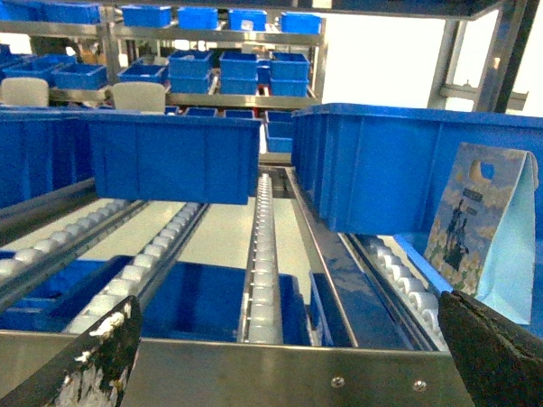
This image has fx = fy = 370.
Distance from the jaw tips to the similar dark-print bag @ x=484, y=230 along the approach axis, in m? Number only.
0.198

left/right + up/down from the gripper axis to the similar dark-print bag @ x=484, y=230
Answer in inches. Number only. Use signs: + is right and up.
[+7.4, -3.9]

